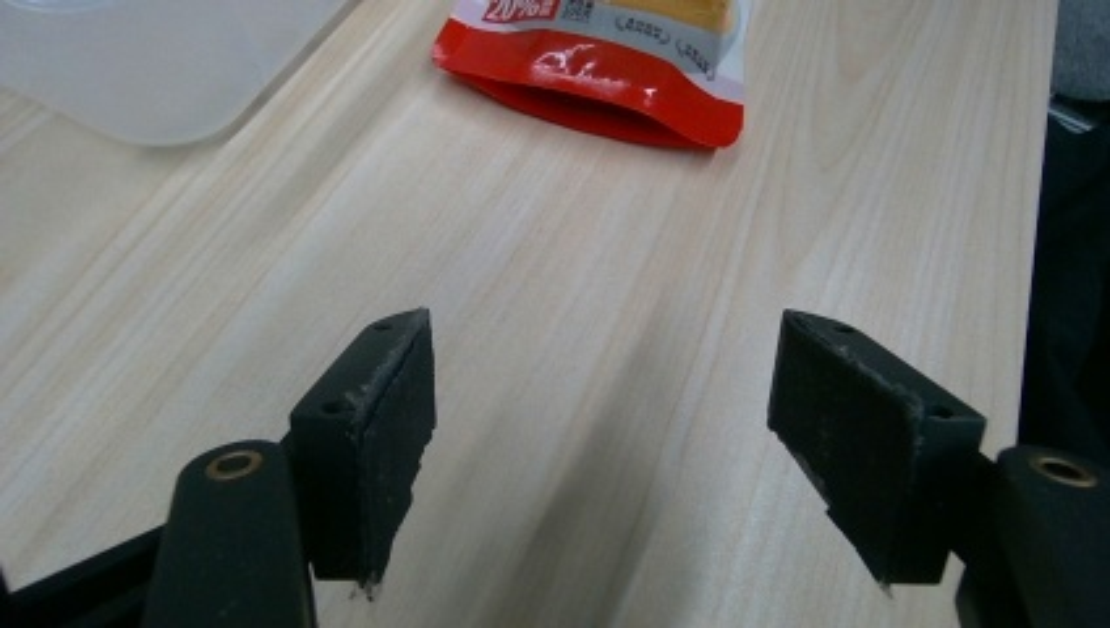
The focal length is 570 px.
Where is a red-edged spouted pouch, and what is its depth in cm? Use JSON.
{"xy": [621, 69], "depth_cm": 15.8}
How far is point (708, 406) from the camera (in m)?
0.14
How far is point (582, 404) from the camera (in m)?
0.14
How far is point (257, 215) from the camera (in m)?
0.15
